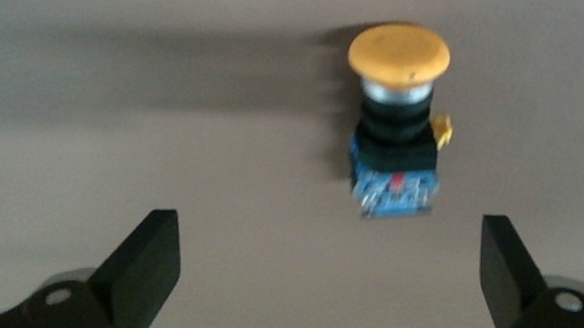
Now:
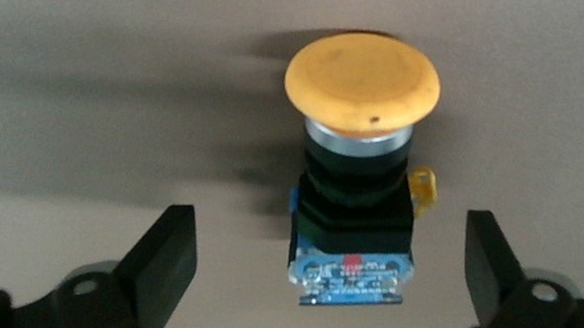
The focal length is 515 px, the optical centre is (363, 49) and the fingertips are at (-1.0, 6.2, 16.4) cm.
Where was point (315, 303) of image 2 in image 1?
[370, 218]
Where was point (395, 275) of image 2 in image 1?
[426, 190]
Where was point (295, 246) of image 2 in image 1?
[357, 173]
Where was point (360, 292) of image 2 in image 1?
[402, 206]
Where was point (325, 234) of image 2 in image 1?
[378, 162]
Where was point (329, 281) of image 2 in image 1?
[381, 196]
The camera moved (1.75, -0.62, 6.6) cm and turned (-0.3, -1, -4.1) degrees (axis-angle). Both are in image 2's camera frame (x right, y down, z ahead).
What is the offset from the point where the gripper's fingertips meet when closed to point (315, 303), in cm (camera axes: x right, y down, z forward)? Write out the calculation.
In image 1: (370, 218)
Lens distortion: small
With the camera's turn undone = (370, 218) rotated by (0.3, 1, 4.1) degrees = (367, 215)
Parallax in y = 215 − 303 = -88 px
Pixels from centre = 215 − 49 = 166 px
Depth = (focal length × move down − pixels from centre × move ahead) / parallax = (515 × (-0.62) − 166 × 6.6) / (-88) = (-319.3 − 1095.6) / (-88) = -1414.9 / (-88) = 16.1 cm
Right of the camera = (x − centre x) × depth / focal length = (315 − 363) × 16.1 / 515 = -1.5 cm
Down from the camera = (y − centre y) × depth / focal length = (303 − 49) × 16.1 / 515 = 7.9 cm
From the fingertips = (right, down, depth) − fingertips = (-1.5, 7.9, 16.1) − (-1.0, 6.2, 16.4) = (-0.5, 1.7, -0.3) cm
Between the fingers? maybe
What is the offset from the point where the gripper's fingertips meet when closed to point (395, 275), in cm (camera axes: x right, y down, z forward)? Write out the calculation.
In image 1: (426, 190)
Lens distortion: small
With the camera's turn undone = (426, 190) rotated by (0.3, 1, 4.1) degrees = (425, 192)
Parallax in y = 192 − 275 = -83 px
Pixels from centre = 192 − 49 = 143 px
Depth = (focal length × move down − pixels from centre × move ahead) / parallax = (515 × (-0.62) − 143 × 6.6) / (-83) = (-319.3 − 943.8) / (-83) = -1263.1 / (-83) = 15.2 cm
Right of the camera = (x − centre x) × depth / focal length = (395 − 363) × 15.2 / 515 = 0.9 cm
Down from the camera = (y − centre y) × depth / focal length = (275 − 49) × 15.2 / 515 = 6.7 cm
From the fingertips = (right, down, depth) − fingertips = (0.9, 6.7, 15.2) − (-1.0, 6.2, 16.4) = (1.9, 0.5, -1.2) cm
Between the fingers? yes
